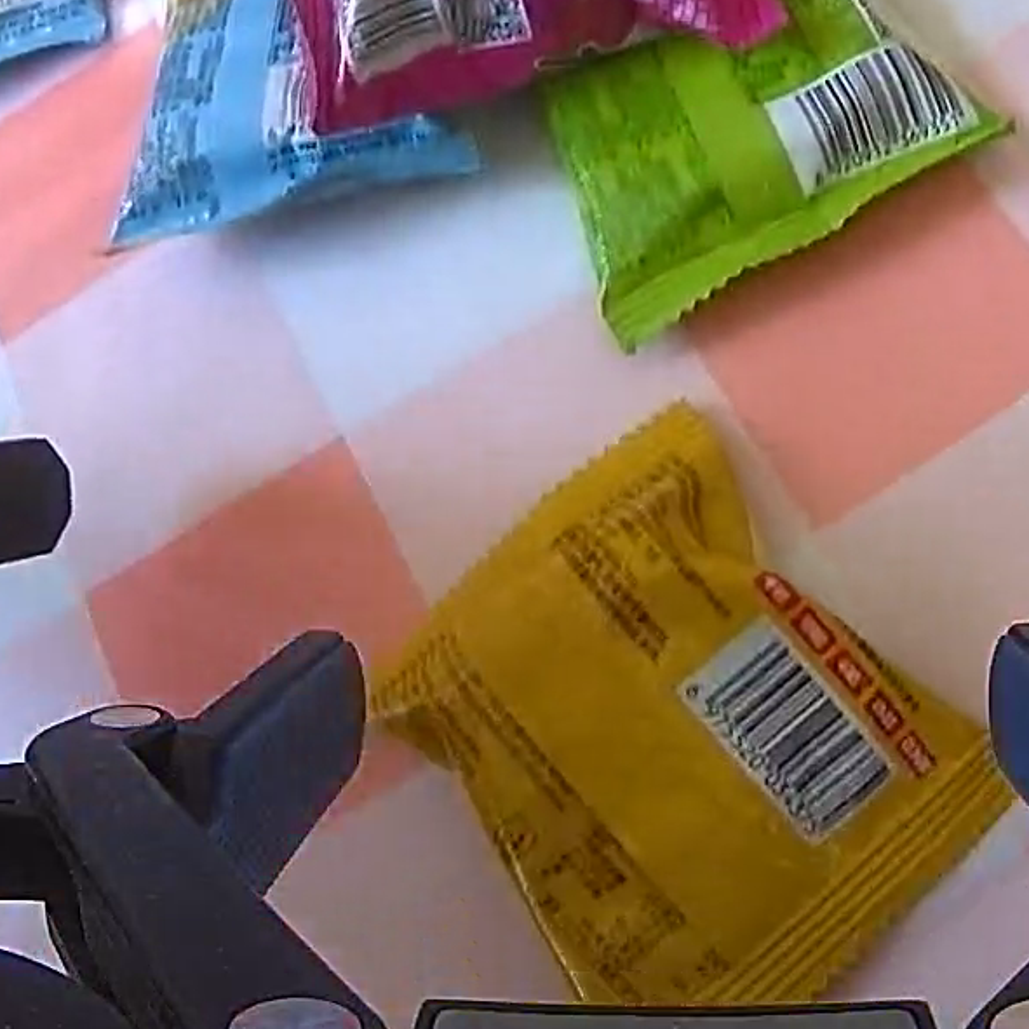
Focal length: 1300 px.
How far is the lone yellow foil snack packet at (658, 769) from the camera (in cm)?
18.0
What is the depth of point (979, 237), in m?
0.20
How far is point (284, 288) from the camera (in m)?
0.22
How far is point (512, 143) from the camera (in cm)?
22.5
